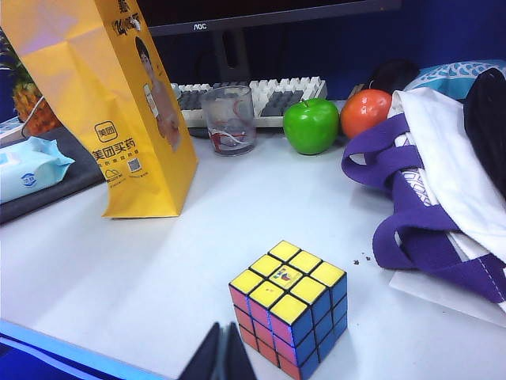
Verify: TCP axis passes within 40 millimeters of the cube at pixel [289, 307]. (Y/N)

N

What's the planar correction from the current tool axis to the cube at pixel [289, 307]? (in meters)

0.027 right / 0.095 down

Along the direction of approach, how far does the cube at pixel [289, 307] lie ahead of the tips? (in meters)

0.088

